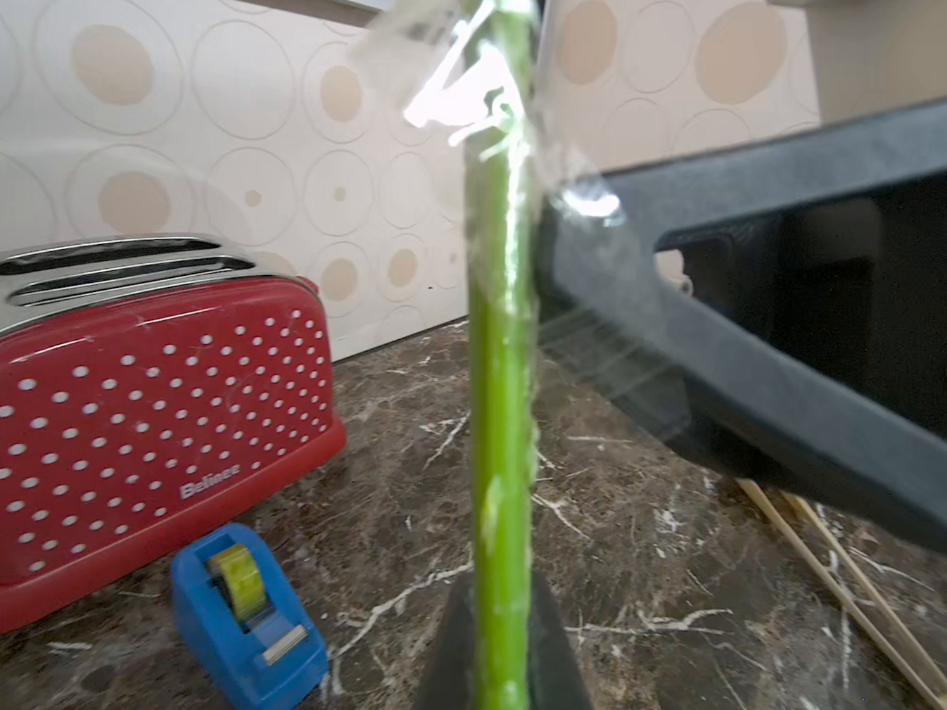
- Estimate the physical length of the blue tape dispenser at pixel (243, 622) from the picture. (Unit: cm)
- 12.1 cm.
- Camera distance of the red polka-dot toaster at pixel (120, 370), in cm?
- 30.3 cm.
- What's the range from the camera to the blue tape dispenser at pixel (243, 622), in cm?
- 30.1 cm.
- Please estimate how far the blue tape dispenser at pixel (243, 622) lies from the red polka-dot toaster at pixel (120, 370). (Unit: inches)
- 6.7 in.
